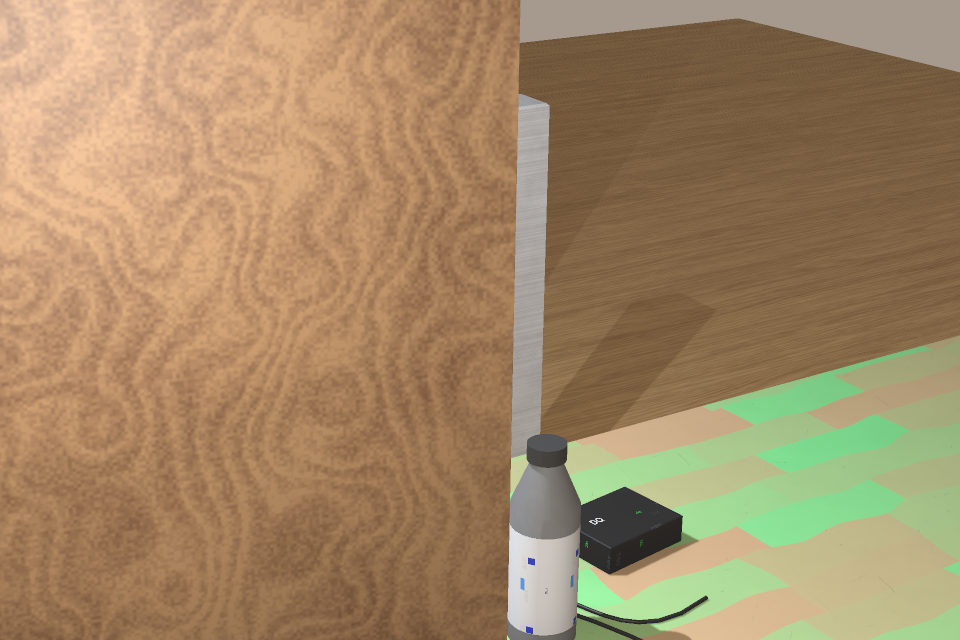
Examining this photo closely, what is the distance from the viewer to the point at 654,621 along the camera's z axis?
118.7 cm

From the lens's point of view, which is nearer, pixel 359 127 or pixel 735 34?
pixel 359 127

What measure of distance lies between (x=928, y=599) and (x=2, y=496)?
797 millimetres

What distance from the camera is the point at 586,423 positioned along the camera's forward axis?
9.662 feet

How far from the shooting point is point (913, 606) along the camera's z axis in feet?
3.987

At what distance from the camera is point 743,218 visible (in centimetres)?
417.6

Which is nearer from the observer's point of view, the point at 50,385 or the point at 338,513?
the point at 50,385

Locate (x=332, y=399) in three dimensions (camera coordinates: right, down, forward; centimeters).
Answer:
(-7.3, 3.9, 74.4)

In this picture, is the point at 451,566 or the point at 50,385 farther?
the point at 451,566

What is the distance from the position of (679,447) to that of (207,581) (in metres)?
0.793

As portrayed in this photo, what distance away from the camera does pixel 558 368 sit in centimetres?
319.4

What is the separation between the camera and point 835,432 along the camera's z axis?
1513 mm

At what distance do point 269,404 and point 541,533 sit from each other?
1.386 feet

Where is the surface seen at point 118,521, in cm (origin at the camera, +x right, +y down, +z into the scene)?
(-17.4, 9.7, 72.8)

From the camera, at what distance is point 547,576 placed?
3.692 feet

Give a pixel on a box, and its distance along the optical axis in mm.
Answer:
[625, 529], 1274 mm

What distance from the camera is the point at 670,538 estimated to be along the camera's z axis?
1.296 m

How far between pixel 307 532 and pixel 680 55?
18.541 feet
